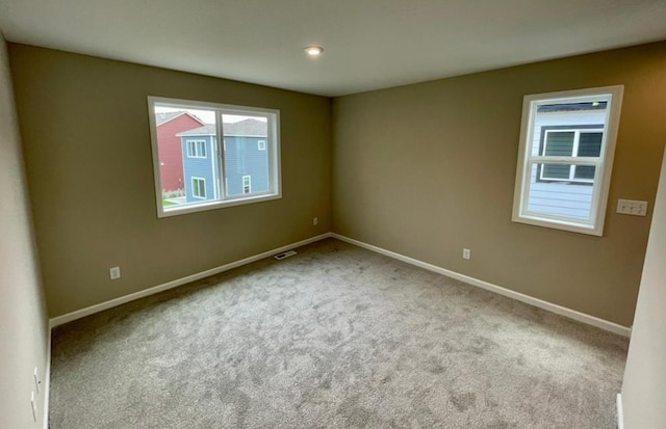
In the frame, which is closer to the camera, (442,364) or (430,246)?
(442,364)

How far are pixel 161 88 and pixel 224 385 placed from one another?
2.86 metres

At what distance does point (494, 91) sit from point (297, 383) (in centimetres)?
325

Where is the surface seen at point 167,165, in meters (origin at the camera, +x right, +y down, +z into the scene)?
(-1.83, -0.54, 3.37)

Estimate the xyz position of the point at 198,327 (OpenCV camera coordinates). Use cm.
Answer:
(-119, 100, 269)

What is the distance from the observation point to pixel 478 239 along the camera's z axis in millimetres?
3488

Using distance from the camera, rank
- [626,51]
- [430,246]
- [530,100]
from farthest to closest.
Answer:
[430,246] > [530,100] > [626,51]

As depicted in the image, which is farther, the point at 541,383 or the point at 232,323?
the point at 232,323

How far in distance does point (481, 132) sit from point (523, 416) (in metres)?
2.60

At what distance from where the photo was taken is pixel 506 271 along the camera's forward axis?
10.8 feet

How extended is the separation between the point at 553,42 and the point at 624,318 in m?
2.38

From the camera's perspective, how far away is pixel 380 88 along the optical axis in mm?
4152

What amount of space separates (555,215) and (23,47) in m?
4.78

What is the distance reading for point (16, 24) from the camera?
78.2 inches

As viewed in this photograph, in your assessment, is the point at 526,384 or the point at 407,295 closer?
the point at 526,384

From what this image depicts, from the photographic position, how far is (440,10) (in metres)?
1.80

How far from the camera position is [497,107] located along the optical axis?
3.13 meters

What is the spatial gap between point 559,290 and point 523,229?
2.15ft

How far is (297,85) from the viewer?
398 cm

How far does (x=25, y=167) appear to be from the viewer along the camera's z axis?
2.42 m

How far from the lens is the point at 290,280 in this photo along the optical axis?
11.9ft

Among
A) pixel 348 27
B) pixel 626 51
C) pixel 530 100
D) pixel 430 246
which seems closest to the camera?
pixel 348 27

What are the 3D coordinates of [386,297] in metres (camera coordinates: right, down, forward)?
(0.57, 0.88, 3.24)
